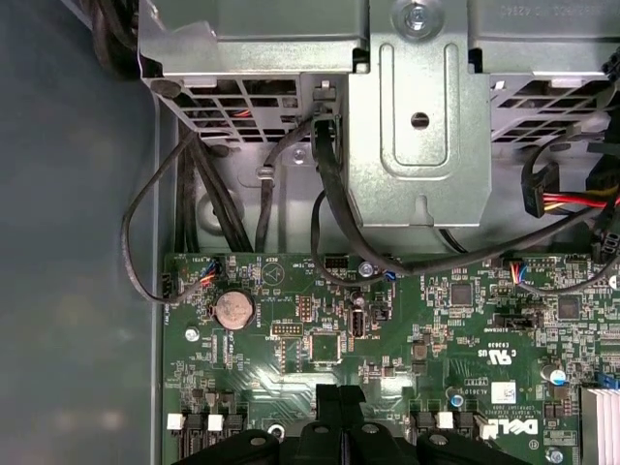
Operator: Could you figure out which of the point at x=547, y=110 and the point at x=321, y=16 is farther away? Answer in a sentence.
Robot: Seen from the camera, of the point at x=547, y=110 and the point at x=321, y=16 the further one is the point at x=547, y=110.
Operator: Could you figure out which of the point at x=277, y=382 and the metal drive cage seen at x=417, y=145 is farther away? Answer in a sentence.
Robot: Seen from the camera, of the point at x=277, y=382 and the metal drive cage seen at x=417, y=145 the further one is the point at x=277, y=382.
Operator: Could you figure out which of the point at x=592, y=312 and the point at x=341, y=72 is farther away? Answer in a sentence.
Robot: Seen from the camera, of the point at x=592, y=312 and the point at x=341, y=72 the further one is the point at x=592, y=312.
Operator: Could you figure out which of the point at x=262, y=84 and the point at x=122, y=247 is farther away? Answer in a sentence.
Robot: Seen from the camera, of the point at x=262, y=84 and the point at x=122, y=247 the further one is the point at x=122, y=247.
Operator: How far is the metal drive cage seen at x=417, y=145 to the point at x=122, y=247? (in centimeters) Round it. Answer in a sentence.
Robot: The direct distance between the metal drive cage seen at x=417, y=145 and the point at x=122, y=247 works out to 13 centimeters.
Operator: Kindly provide the distance between the point at x=592, y=312 and the point at x=547, y=110. (in centimeters) Round it. Answer in a sentence.
Robot: As the crow flies, the point at x=592, y=312 to the point at x=547, y=110 is 11 centimeters.
